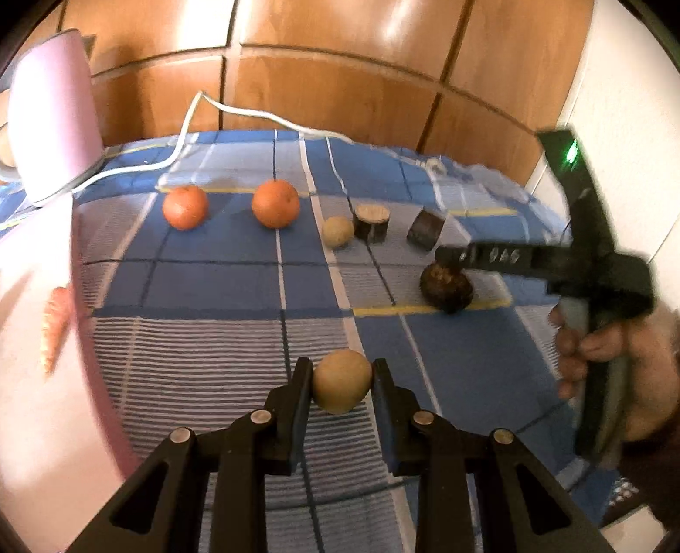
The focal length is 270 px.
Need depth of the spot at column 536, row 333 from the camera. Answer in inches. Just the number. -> 7.9
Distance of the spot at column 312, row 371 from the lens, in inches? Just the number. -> 4.2
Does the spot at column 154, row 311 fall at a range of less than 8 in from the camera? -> Yes.
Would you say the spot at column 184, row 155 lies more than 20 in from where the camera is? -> No.
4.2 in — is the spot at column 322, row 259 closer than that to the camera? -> No.
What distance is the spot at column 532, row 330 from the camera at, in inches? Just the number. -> 7.9
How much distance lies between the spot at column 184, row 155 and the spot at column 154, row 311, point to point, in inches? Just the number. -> 10.6
